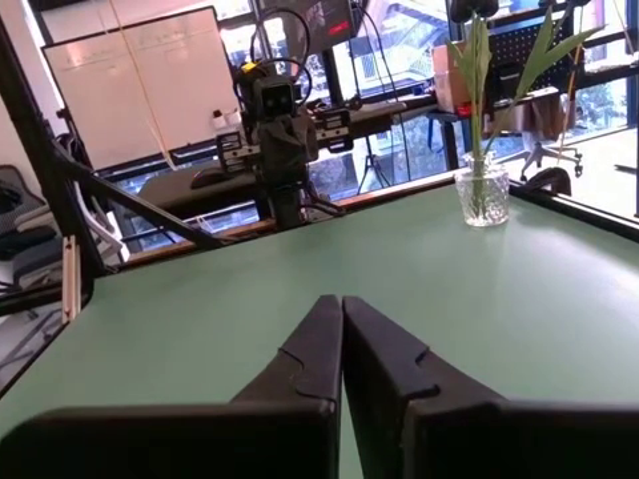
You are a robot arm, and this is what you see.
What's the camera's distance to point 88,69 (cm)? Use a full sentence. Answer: The distance from the camera to point 88,69 is 300.0 centimeters.
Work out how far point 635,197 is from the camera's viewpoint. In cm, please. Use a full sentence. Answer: The depth of point 635,197 is 269.0 centimeters.
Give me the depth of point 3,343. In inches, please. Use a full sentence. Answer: The distance from the camera to point 3,343 is 110.8 inches.
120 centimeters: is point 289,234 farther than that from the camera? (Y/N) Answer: N
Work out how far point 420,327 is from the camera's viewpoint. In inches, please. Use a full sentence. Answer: Point 420,327 lies at roughly 16.7 inches from the camera.
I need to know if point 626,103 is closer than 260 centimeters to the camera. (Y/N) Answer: N
